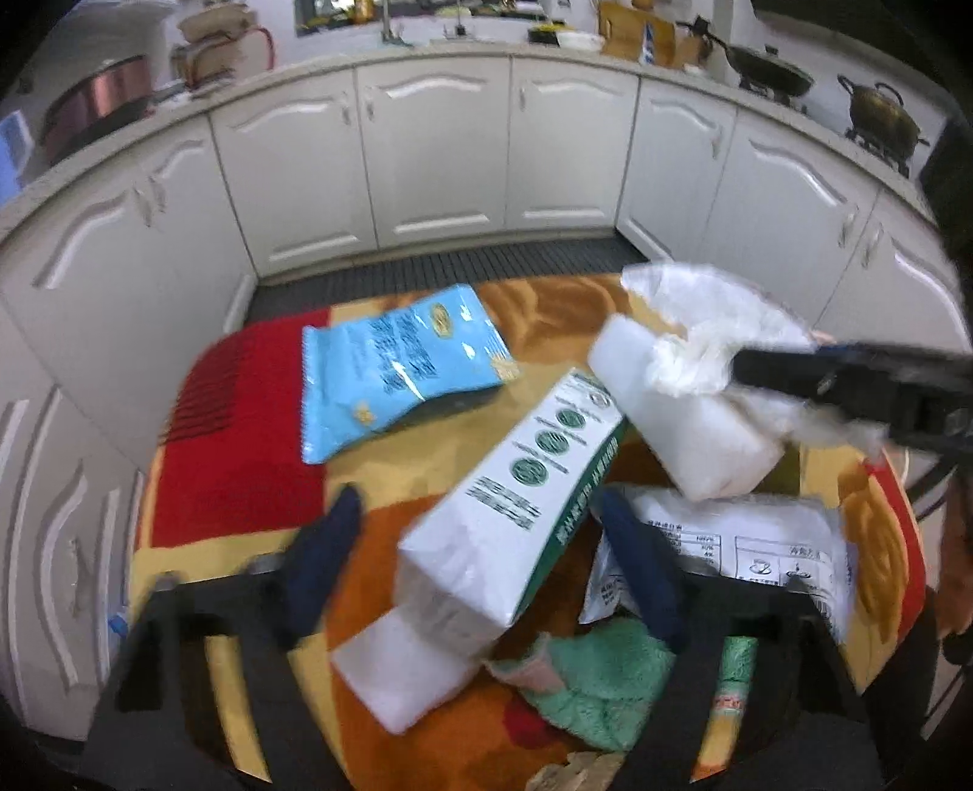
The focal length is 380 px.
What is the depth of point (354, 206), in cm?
104.3
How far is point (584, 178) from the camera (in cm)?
113.7
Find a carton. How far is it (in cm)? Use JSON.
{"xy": [516, 505], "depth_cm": 10.2}
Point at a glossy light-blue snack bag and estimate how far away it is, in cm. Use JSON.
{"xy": [395, 366], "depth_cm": 17.7}
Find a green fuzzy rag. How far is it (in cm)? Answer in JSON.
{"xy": [603, 687], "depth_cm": 9.0}
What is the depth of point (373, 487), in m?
0.180
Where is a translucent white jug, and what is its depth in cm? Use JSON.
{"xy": [682, 426], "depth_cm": 11.2}
